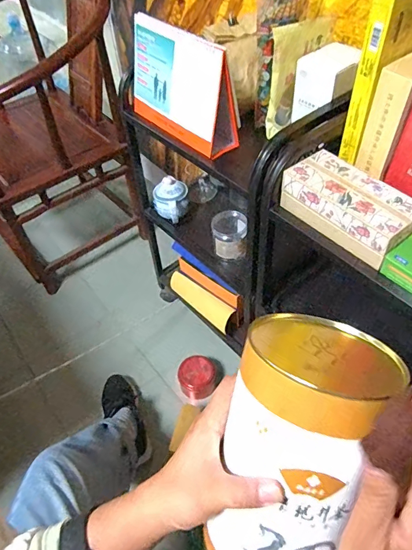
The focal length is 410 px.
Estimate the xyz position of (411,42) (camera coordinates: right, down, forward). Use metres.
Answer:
(0.290, -0.328, 0.573)

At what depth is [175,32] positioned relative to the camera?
716 millimetres

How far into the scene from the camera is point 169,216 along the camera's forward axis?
3.423ft

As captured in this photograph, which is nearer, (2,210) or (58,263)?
(2,210)

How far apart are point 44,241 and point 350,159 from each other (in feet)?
4.283

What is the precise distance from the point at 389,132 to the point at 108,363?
1032 mm

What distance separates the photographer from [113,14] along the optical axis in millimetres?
1386

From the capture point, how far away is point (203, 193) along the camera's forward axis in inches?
44.52

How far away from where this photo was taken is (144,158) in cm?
158.6

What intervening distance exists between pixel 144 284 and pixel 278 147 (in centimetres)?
93.4

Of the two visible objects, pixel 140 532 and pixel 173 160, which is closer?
pixel 140 532

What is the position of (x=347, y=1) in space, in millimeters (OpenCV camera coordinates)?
(268, -517, 769)

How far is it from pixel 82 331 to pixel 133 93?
774mm

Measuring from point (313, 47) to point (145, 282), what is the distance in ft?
3.174

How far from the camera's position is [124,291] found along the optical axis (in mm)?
1481

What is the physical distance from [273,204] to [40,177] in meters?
0.784

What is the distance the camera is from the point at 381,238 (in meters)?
0.546

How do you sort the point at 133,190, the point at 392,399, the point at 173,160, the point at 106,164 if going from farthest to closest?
1. the point at 173,160
2. the point at 133,190
3. the point at 106,164
4. the point at 392,399

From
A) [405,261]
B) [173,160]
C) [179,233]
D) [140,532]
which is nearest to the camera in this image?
[140,532]

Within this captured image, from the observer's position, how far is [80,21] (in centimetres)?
125.0

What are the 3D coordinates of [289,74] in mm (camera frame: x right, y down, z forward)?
(151, -362, 738)

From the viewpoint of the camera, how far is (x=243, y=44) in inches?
33.31

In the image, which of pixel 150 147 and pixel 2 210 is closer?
pixel 2 210
